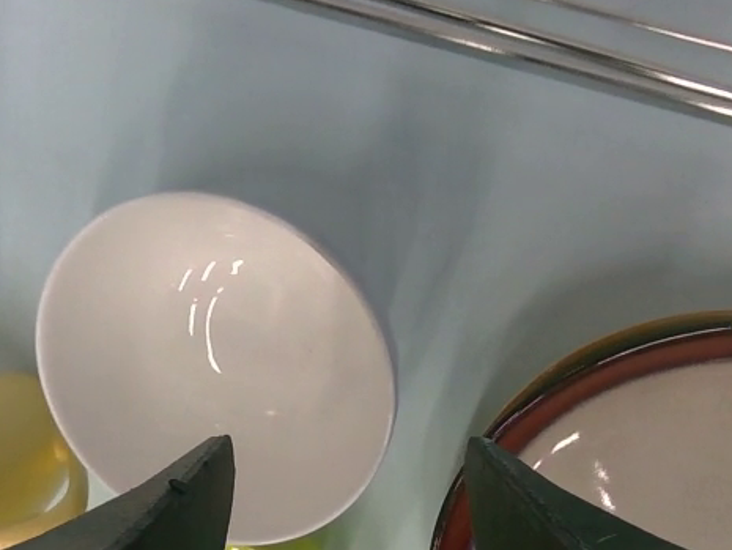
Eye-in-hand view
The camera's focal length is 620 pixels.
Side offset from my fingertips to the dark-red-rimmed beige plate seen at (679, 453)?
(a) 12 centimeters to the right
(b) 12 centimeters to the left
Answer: (a)
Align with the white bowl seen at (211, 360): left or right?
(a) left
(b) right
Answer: (a)
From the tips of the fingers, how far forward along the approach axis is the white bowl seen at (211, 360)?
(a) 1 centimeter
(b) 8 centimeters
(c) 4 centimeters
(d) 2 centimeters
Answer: (b)
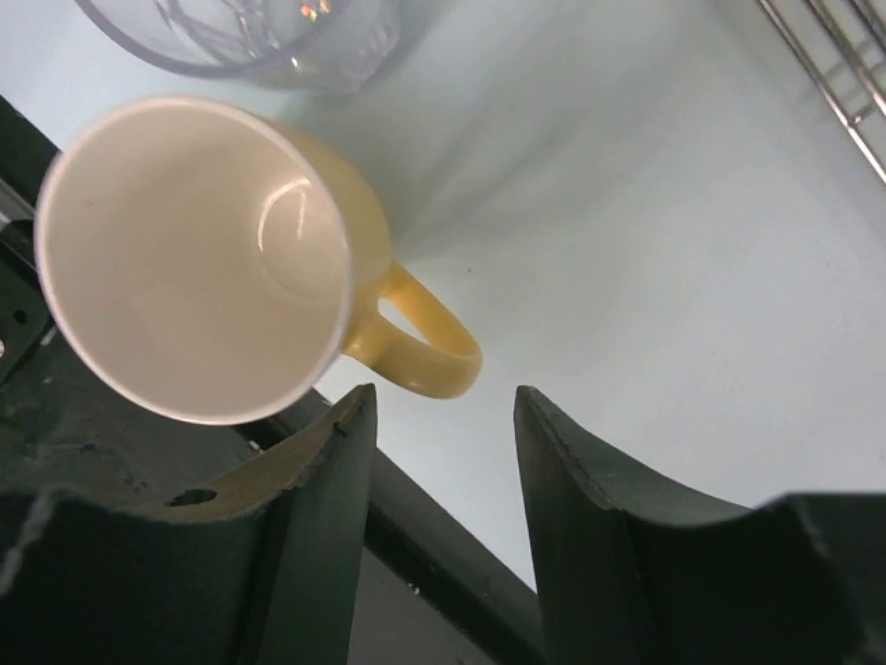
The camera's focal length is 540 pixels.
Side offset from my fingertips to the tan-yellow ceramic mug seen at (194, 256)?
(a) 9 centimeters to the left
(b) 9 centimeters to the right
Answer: (a)
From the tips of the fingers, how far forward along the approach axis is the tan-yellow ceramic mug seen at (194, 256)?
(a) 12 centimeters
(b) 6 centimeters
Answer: (b)
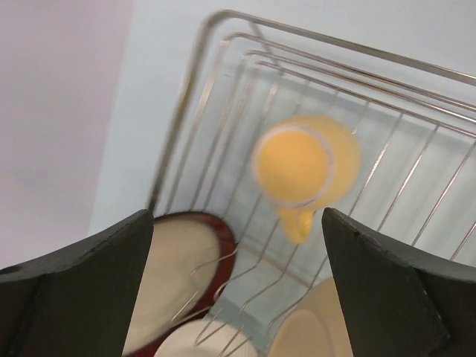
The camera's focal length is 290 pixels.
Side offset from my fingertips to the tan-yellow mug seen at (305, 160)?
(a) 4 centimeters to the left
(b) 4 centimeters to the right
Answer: (b)
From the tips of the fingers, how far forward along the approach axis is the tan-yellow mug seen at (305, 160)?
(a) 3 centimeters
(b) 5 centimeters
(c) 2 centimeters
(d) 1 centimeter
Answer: (b)
